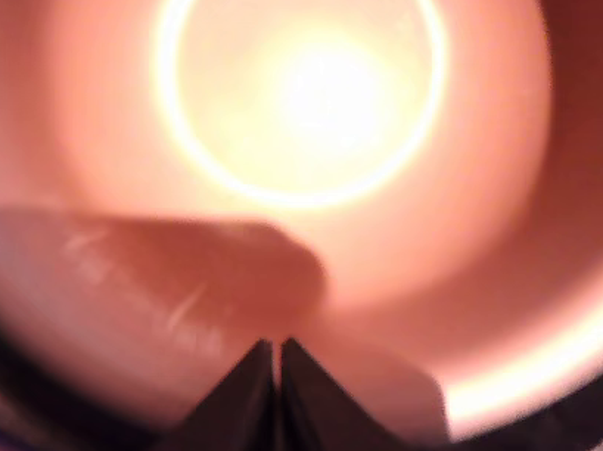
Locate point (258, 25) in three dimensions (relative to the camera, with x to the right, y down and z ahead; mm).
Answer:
(-13, -61, 201)

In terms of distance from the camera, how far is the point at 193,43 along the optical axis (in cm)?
20.0

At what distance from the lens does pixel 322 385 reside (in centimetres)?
11.0

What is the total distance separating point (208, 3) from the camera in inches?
7.83

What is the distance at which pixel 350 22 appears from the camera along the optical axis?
0.662 feet

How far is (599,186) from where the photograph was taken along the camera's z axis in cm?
15.7

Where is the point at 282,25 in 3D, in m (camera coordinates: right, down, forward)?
(-0.006, -0.061, 0.201)

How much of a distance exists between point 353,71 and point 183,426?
0.444 feet

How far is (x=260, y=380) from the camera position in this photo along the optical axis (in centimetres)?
11.1

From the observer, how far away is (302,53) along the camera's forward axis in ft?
0.66

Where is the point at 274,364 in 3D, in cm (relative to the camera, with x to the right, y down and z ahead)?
(-0.5, 2.5, 12.1)

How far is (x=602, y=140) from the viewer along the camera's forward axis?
0.531ft

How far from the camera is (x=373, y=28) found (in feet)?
0.66
